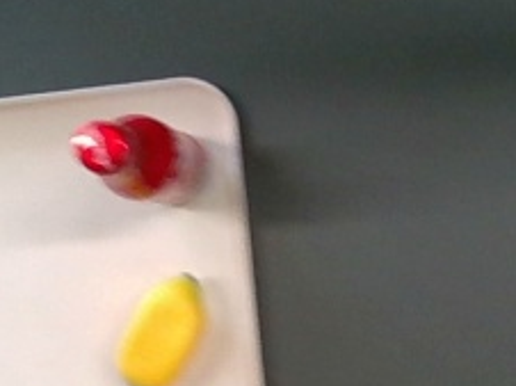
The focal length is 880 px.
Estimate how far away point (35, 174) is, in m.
0.634
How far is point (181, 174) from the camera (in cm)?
61.7
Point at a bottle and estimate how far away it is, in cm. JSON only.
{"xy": [142, 158], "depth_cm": 54.5}
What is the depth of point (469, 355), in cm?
62.1
